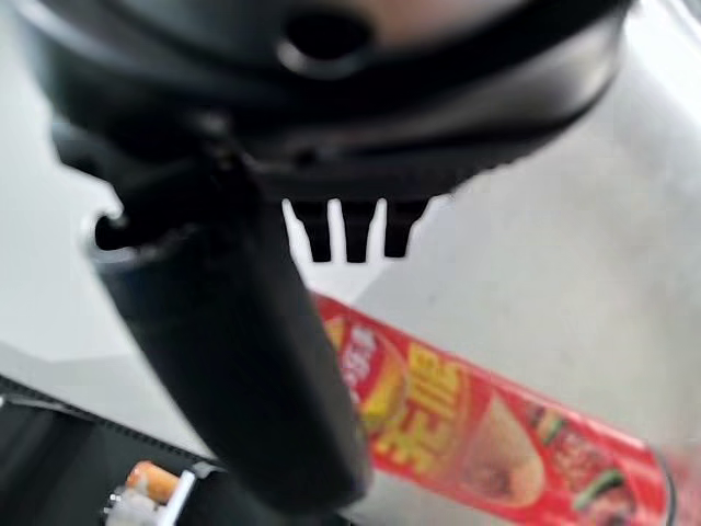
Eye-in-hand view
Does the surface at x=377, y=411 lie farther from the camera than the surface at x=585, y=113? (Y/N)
Y
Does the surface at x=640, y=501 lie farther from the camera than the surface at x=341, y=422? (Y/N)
Y
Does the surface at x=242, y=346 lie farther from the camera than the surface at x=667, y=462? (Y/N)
N
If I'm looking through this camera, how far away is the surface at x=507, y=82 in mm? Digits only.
52
